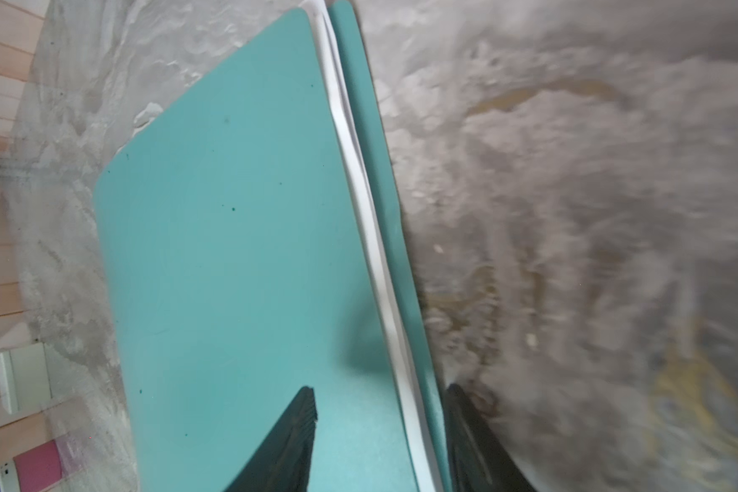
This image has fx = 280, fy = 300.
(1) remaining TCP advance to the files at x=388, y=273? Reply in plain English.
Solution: For the fingertips to be even with the files at x=388, y=273, the arm must advance 0.024 m.
